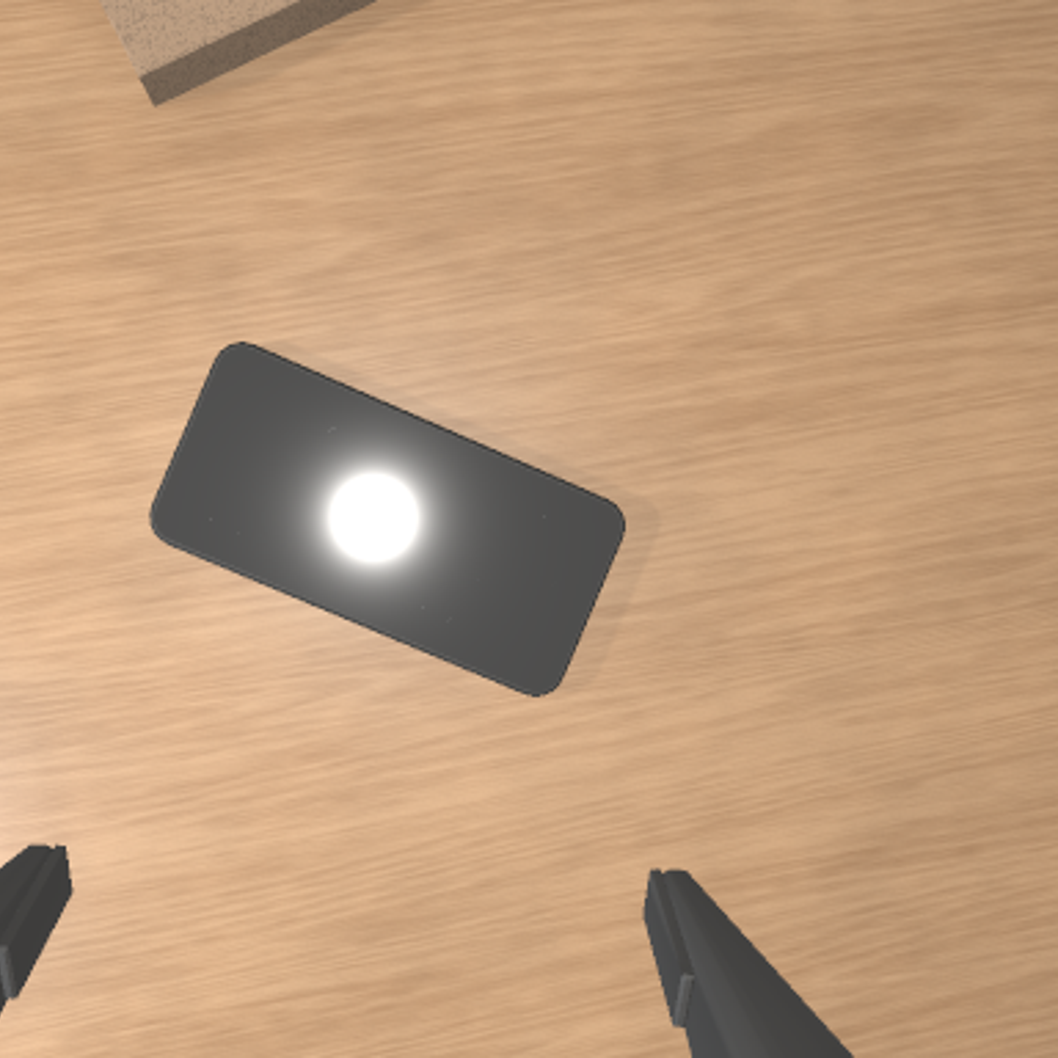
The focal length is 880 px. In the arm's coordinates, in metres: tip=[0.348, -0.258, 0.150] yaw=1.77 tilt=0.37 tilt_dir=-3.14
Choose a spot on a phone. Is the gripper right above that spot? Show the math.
Phone: at (387, 519)
Spot straight below the gripper: (362, 682)
Error right in the image ≈ 0.006 m
Error up in the image ≈ 0.057 m
Image right, in the arm's axes = (cos(yaw), sin(yaw)) = (cos(1.77), sin(1.77)) = (-0.198, 0.980)
Image up, in the arm's axes = (-sin(yaw), cos(yaw)) = (-0.980, -0.198)
Move = error right × image right + error up × image up = 0.006 × (-0.198, 0.980) + 0.057 × (-0.980, -0.198) = (-0.057, -0.005) m
Target = tip + move = (0.348, -0.258) + (-0.057, -0.005) = (0.291, -0.263) m
Distance to move = √((-0.057)² + (-0.005)²) = 0.057 m
Lined up (within 0.02 m)? 0.057 ≥ 0.02, so no
